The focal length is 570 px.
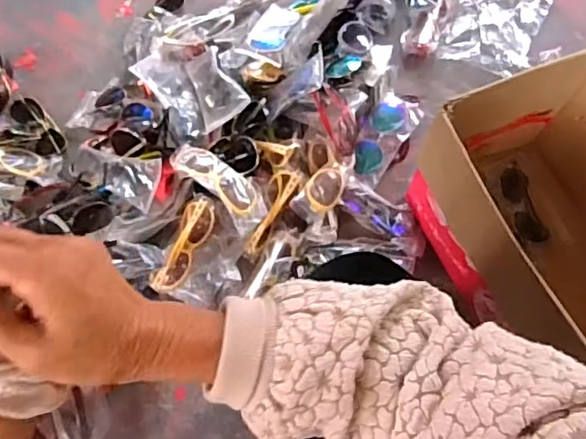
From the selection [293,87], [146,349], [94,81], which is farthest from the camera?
[94,81]

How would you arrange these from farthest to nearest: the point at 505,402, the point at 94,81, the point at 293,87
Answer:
the point at 94,81 → the point at 293,87 → the point at 505,402

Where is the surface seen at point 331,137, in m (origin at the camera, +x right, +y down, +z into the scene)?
(0.063, -0.133, 0.925)

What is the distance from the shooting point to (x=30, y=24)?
1.102 meters

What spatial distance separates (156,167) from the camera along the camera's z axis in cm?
86.1

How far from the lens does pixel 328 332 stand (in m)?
0.316

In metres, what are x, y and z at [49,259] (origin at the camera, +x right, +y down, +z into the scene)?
(-0.121, 0.020, 0.284)

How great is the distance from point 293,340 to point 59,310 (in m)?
0.123

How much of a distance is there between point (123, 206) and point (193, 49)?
1.093 feet

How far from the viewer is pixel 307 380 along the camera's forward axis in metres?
0.309

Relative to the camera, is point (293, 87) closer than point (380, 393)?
No

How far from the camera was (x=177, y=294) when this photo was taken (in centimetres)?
84.2

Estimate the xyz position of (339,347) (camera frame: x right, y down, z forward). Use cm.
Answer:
(2.6, 7.1, 31.5)

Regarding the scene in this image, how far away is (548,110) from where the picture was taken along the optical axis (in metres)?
0.877

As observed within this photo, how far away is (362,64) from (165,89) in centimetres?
32.7

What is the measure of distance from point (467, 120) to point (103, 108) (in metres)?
0.616

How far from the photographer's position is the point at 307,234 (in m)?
0.885

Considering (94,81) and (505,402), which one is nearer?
(505,402)

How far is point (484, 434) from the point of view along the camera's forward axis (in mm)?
269

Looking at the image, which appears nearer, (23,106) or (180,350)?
(180,350)

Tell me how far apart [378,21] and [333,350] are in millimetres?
900

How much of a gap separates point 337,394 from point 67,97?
0.882 metres

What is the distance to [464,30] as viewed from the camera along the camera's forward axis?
110.8 centimetres
